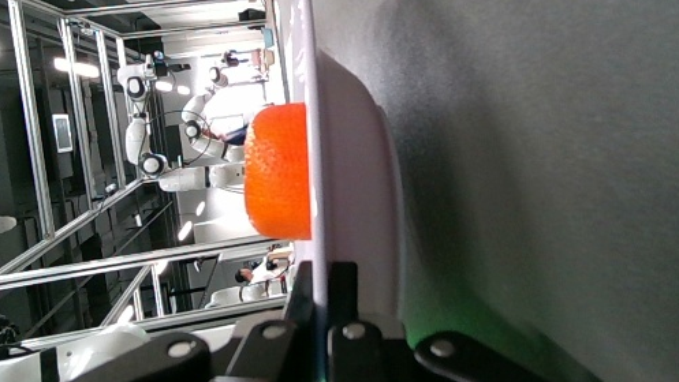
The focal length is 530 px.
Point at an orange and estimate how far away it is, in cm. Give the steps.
Position in the image: (275, 146)
Endpoints: (277, 105), (277, 238)
Size in pixels = 238 - 105 = 133 px
Physical size ~ 5.2 cm
Distance from the camera = focal length * physical size / size in pixels = 530 * 5.2 / 133 = 20.7 cm
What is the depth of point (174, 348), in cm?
11.3
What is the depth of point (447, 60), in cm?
16.6
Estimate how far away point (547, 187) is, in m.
0.114
